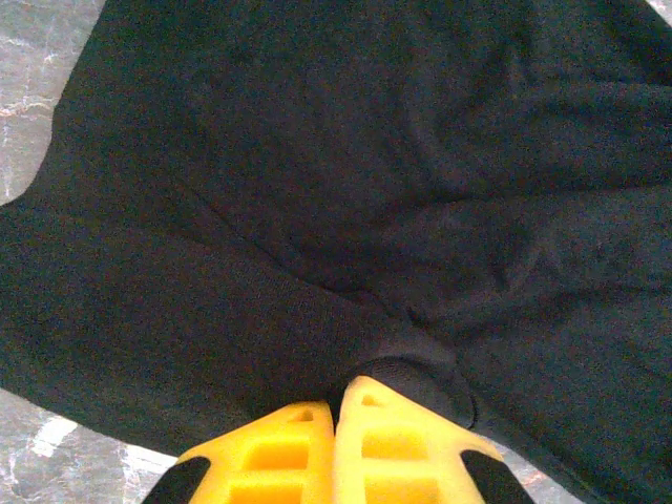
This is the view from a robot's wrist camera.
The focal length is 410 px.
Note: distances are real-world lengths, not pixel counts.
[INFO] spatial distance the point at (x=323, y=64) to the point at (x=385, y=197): 8 cm
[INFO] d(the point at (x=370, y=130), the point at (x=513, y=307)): 12 cm
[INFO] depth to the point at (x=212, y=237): 20 cm
